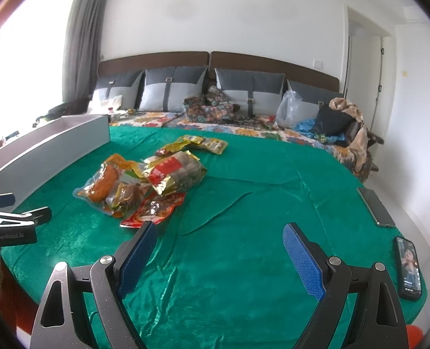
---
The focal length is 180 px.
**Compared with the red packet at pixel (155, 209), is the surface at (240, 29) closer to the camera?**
No

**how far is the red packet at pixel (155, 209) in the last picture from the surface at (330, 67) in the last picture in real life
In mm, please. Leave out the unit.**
2039

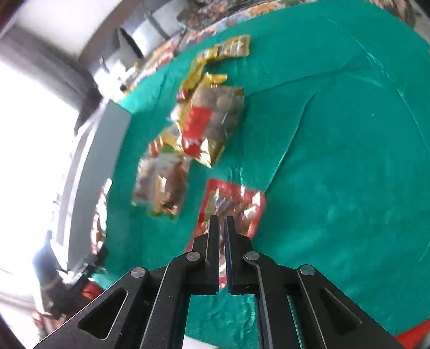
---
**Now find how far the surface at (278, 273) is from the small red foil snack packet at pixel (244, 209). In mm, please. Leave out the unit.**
121

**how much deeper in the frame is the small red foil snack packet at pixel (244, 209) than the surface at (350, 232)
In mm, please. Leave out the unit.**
63

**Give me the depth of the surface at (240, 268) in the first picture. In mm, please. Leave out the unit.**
209

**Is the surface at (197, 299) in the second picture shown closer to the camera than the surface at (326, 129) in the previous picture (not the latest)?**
Yes

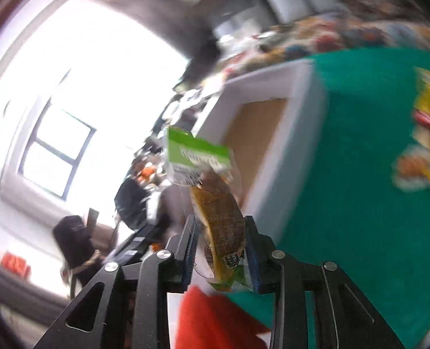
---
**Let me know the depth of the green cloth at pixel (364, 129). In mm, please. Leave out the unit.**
226

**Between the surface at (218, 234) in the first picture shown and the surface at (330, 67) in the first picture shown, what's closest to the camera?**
surface at (218, 234) in the first picture shown

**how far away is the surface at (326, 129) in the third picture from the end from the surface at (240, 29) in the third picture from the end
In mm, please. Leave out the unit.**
1242

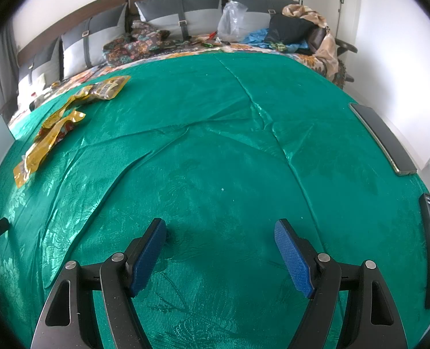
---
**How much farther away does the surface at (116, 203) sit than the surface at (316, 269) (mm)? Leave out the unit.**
75

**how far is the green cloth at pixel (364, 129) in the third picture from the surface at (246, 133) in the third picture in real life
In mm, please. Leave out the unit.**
295

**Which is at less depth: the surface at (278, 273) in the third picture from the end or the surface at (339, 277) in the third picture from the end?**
surface at (278, 273) in the third picture from the end

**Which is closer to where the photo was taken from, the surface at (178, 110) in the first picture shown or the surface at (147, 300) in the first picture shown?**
surface at (147, 300) in the first picture shown

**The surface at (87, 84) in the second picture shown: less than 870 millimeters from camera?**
No

